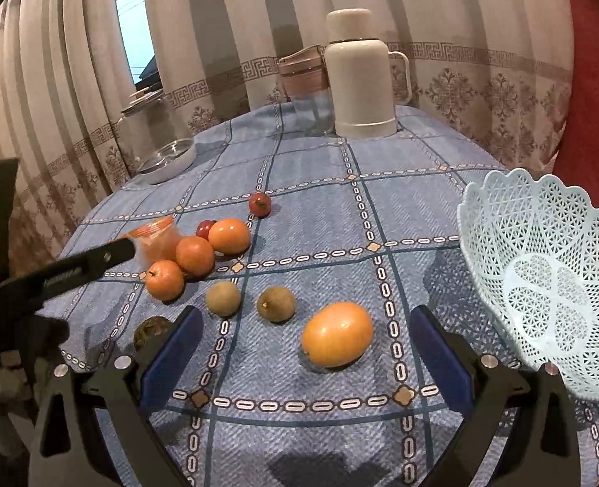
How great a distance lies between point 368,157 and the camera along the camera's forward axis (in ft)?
1.12

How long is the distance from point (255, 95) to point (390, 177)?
42.3 cm

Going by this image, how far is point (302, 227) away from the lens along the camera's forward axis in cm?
26.0

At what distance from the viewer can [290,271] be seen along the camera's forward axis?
0.22 m

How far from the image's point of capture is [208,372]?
0.506ft

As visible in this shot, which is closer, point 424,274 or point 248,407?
point 248,407

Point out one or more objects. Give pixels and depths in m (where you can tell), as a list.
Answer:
- pale blue lattice plastic basket (555, 280)
- smooth oval orange fruit (337, 334): 0.131 m

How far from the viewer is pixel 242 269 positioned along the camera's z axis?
0.23m

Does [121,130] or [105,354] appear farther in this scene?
[121,130]

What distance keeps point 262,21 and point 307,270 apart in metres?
0.62

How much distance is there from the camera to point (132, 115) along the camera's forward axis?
1.292 ft

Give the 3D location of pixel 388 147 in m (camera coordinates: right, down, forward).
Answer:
(0.138, -0.148, 0.359)

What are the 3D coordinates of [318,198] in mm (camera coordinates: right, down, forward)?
(22, -53, 294)

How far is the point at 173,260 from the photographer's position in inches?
8.87

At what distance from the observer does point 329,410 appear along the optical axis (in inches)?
4.82

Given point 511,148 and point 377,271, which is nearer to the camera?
point 377,271

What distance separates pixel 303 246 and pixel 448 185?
19.1cm

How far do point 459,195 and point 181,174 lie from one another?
1.650 feet
